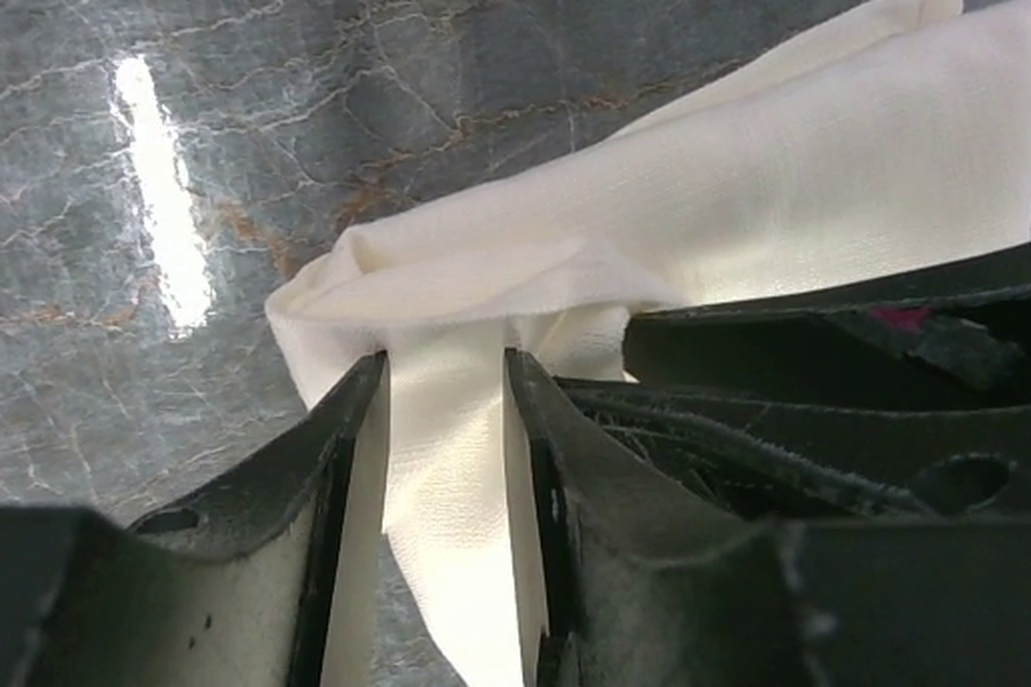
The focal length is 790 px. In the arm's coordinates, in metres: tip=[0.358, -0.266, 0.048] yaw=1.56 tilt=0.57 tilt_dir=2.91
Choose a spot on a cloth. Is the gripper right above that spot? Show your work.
Cloth: pixel (871, 151)
Where the gripper would land: (439, 355)
Error right in the picture ≈ 0.090 m
Error up in the picture ≈ 0.038 m
Picture right, in the arm's axes = (cos(yaw), sin(yaw)) = (cos(1.56), sin(1.56)) = (0.011, 1.000)
Picture up, in the arm's axes = (-sin(yaw), cos(yaw)) = (-1.000, 0.011)
Move = error right × picture right + error up × picture up = 0.090 × (0.011, 1.000) + 0.038 × (-1.000, 0.011) = (-0.037, 0.090) m
New position = tip + move = (0.358, -0.266) + (-0.037, 0.090) = (0.321, -0.176) m
Distance to move = √((-0.037)² + 0.090²) = 0.097 m
Lined up (within 0.02 m)? 0.097 ≥ 0.02, so no
